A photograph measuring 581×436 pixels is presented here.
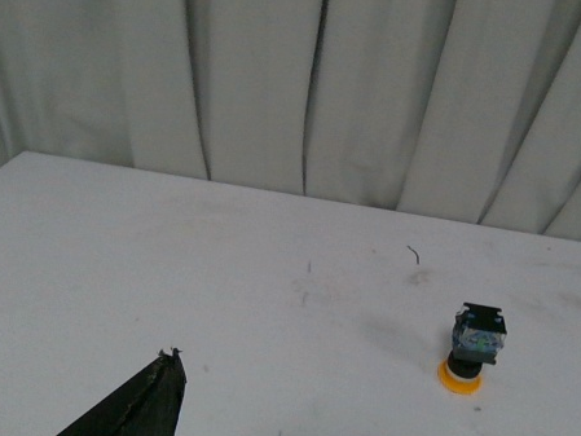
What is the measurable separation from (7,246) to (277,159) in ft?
0.989

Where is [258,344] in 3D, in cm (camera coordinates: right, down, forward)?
(-2.9, 11.3, 46.0)

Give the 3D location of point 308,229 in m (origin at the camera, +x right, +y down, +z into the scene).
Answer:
(0.022, 0.014, 0.613)

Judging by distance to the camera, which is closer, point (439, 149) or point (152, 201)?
point (439, 149)

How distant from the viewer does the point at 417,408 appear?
1.353 feet

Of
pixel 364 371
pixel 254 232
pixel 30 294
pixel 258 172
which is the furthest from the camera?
pixel 258 172

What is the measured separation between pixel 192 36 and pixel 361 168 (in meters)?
0.237

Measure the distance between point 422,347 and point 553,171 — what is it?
272mm

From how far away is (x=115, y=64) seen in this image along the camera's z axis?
23.61 inches

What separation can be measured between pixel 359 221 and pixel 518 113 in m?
0.220

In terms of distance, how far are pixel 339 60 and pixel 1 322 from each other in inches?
15.68

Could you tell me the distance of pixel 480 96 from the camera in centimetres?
52.8

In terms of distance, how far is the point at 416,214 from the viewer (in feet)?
2.150

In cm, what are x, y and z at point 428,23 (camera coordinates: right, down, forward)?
(13.5, -18.9, 50.2)

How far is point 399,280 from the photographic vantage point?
0.550m

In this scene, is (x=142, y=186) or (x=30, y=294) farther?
(x=142, y=186)

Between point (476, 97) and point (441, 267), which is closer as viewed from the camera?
point (476, 97)

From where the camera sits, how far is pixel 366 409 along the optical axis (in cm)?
40.9

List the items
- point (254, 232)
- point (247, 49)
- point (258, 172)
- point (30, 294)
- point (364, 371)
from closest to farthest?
1. point (364, 371)
2. point (30, 294)
3. point (247, 49)
4. point (254, 232)
5. point (258, 172)

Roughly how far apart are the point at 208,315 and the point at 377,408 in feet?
0.584

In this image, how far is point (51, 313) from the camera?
1.564ft

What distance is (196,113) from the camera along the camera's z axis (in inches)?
23.93

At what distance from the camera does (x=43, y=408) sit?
393 millimetres
